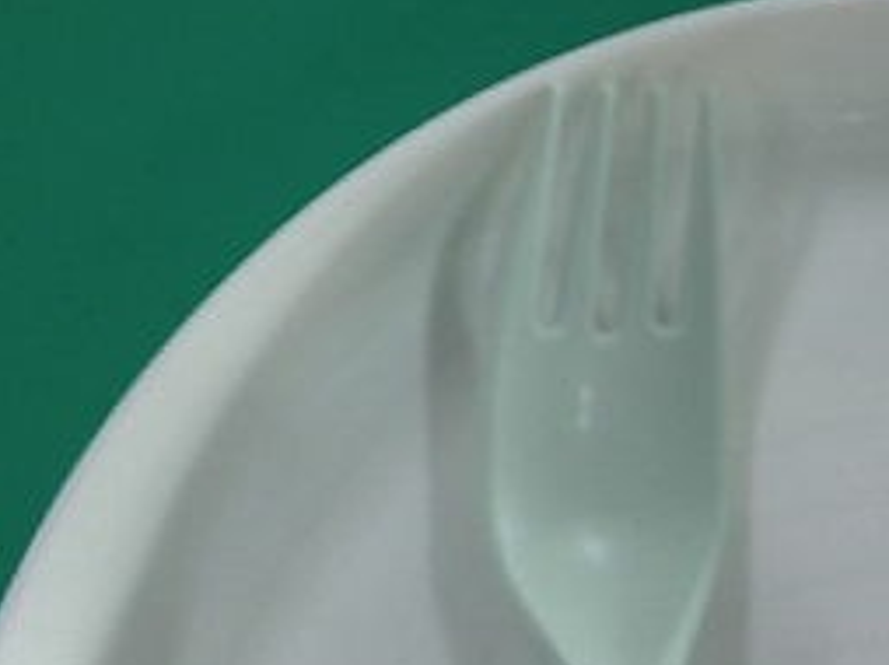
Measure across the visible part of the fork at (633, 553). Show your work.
Physical span ~ 2.2 cm
Endpoints: (498, 553), (719, 553)
Apparent span = 719 - 498 = 221 px
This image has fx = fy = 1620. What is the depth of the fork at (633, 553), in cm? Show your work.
Distance from the camera = focal length * physical span / apparent span = 1620 * 2.2 / 221 = 16.1 cm
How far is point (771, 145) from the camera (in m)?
0.16
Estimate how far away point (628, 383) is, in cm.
15.9
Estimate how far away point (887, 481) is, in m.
0.16
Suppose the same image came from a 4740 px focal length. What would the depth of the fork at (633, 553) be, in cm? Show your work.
Distance from the camera = focal length * physical span / apparent span = 4740 * 2.2 / 221 = 47.2 cm
